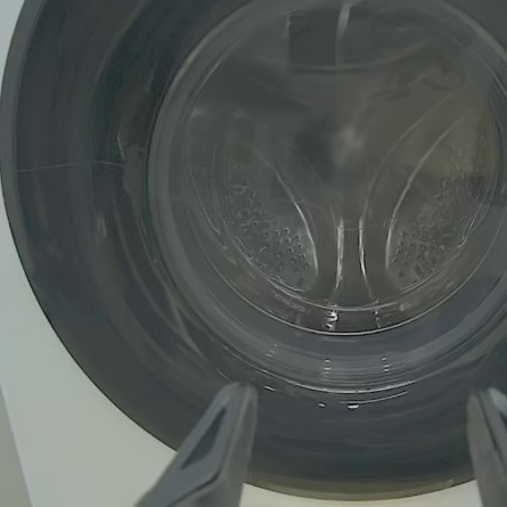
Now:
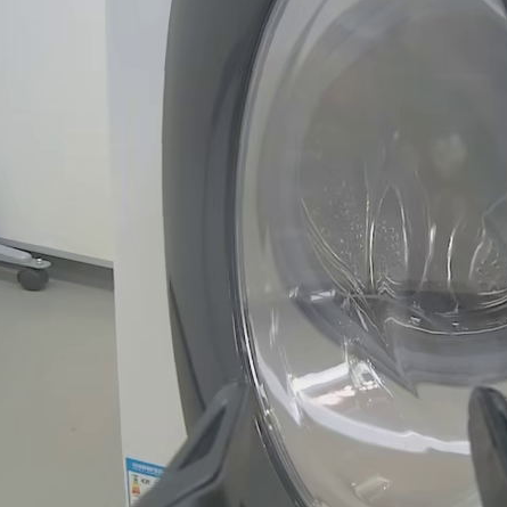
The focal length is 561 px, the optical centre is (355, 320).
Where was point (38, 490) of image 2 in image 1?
out of view
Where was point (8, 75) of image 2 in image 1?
out of view
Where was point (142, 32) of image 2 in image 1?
out of view
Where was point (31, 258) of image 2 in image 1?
out of view
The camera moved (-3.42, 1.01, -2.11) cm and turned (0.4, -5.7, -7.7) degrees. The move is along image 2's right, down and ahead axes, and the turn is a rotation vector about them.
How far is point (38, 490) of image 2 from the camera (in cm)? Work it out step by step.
Same point in image 1: out of view, so can't triangulate
Depth ≈ 69.9 cm
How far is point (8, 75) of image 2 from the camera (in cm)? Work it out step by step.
Same point in image 1: out of view, so can't triangulate
Depth ≈ 104.5 cm
